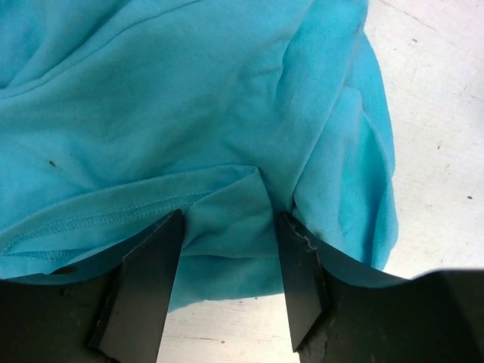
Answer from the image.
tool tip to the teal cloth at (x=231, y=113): 5.3 centimeters
